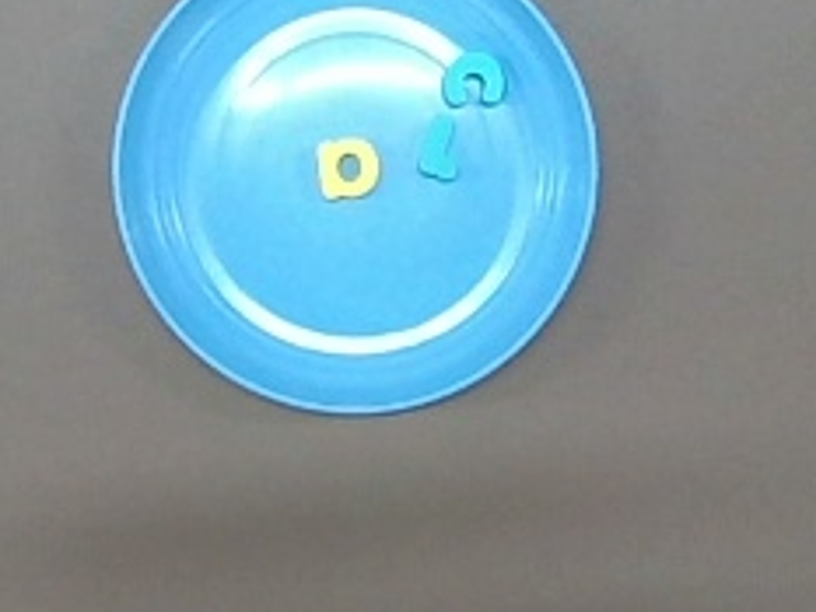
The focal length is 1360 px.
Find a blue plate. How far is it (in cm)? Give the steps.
Location: (355, 173)
Edges: (113, 169), (597, 169)
Span in the image = 597 - 113 = 484 px
Physical span ≈ 19.8 cm
Distance from the camera = focal length * physical span / span in the image = 1360 * 19.8 / 484 = 55.6 cm
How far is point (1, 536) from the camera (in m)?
0.604
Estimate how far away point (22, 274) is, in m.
0.587
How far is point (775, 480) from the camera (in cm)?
59.5
